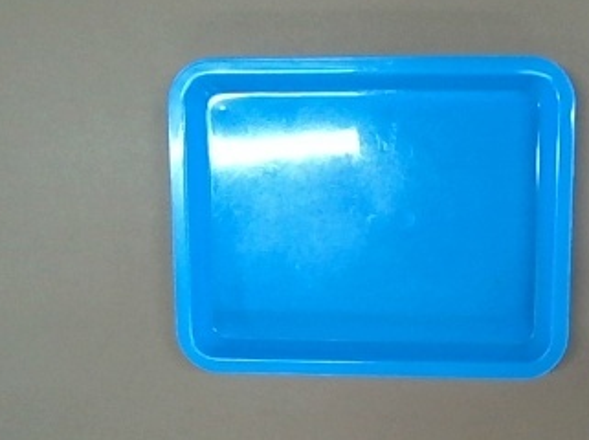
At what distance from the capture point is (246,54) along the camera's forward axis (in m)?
0.635

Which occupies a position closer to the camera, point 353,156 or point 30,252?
point 353,156

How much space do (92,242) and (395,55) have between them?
31.5 centimetres

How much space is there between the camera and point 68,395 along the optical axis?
0.687m

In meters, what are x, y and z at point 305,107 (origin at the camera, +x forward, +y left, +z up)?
(0.625, -0.011, 0.096)

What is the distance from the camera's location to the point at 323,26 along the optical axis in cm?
61.9

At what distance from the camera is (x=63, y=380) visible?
2.256 ft

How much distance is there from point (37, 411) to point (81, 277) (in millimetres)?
135

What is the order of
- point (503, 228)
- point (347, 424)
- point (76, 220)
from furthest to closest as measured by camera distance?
point (76, 220), point (347, 424), point (503, 228)

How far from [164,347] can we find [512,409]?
31.9cm

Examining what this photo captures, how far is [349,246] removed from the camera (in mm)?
623

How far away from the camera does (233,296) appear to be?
64.8 centimetres

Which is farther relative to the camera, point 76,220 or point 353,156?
point 76,220

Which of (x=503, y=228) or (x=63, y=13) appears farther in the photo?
(x=63, y=13)

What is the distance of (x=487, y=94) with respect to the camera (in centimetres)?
59.0

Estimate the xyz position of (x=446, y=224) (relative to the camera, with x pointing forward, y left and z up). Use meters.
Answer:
(0.604, -0.131, -0.004)

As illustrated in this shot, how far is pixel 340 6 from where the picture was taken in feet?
2.020

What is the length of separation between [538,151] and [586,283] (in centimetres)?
12.1

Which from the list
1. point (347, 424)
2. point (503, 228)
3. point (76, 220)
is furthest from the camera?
point (76, 220)

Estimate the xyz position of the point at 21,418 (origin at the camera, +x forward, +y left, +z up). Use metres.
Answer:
(0.699, 0.251, -0.187)

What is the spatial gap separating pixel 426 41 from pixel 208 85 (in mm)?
187

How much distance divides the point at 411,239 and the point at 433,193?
0.044 metres

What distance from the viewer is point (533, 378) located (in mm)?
594
